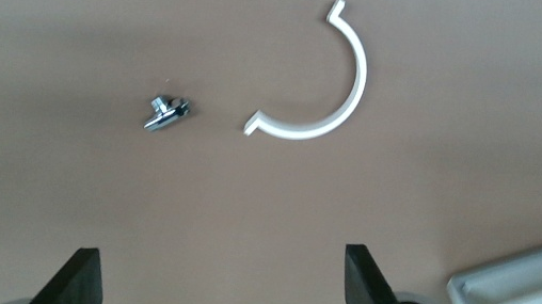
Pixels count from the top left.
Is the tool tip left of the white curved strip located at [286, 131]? yes
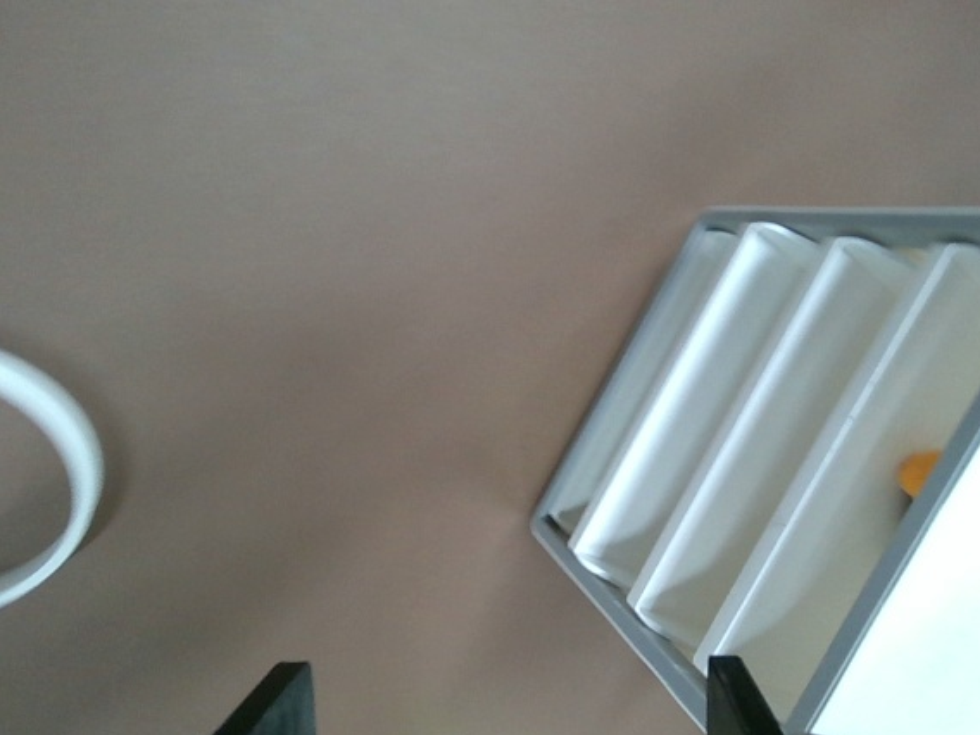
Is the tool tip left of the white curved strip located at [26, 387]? no
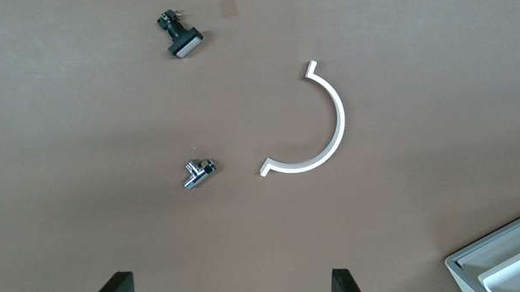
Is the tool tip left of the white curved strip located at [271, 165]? yes
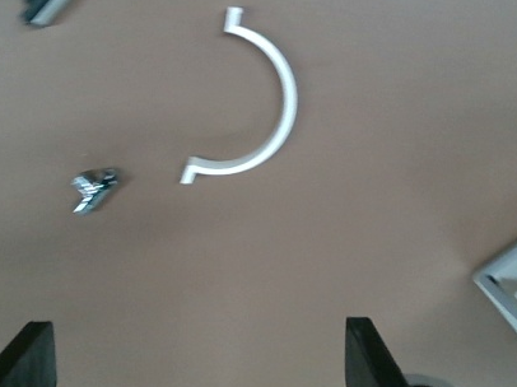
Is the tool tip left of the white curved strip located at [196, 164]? no
